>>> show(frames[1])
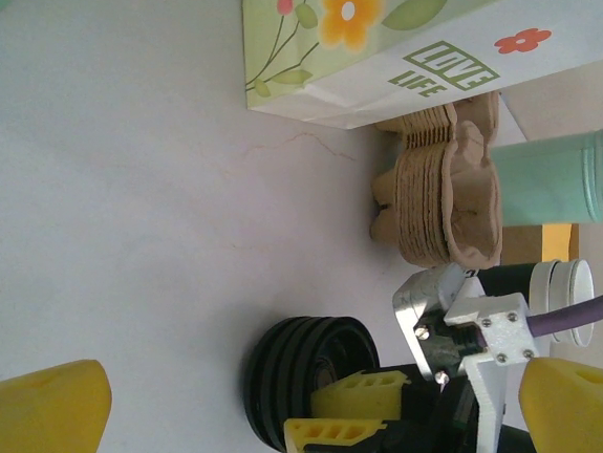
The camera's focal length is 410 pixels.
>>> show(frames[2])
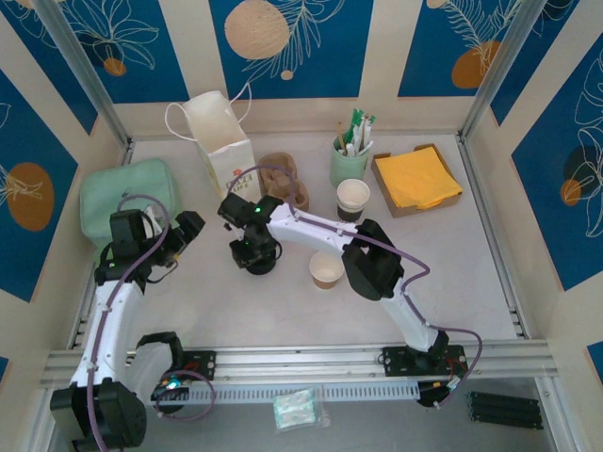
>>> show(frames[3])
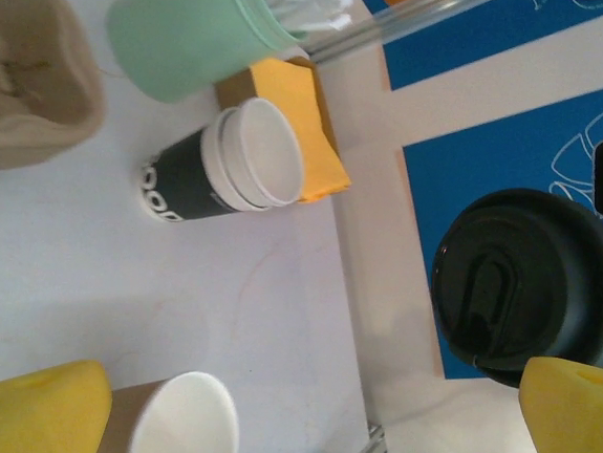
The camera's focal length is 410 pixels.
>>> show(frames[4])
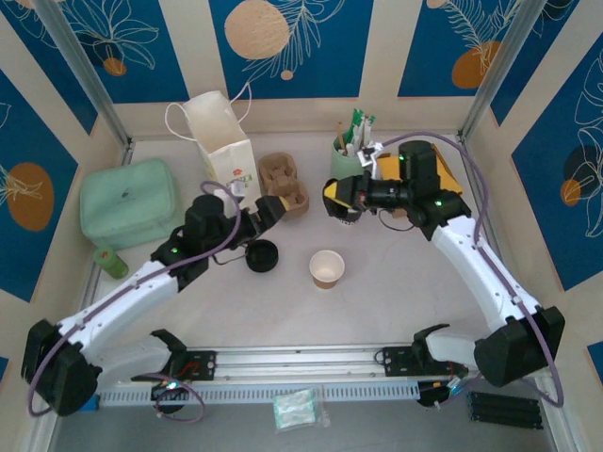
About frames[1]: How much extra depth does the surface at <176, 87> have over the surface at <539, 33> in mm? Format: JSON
{"value_mm": 50}
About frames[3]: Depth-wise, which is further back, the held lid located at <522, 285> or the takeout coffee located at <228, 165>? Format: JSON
{"value": "takeout coffee"}
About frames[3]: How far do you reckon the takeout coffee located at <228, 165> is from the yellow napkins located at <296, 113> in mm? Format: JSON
{"value_mm": 319}
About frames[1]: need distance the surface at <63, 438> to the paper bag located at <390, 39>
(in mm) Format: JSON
{"value_mm": 200}
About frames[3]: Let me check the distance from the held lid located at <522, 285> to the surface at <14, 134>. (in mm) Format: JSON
{"value_mm": 240}
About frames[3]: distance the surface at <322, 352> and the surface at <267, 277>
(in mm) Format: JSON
{"value_mm": 161}
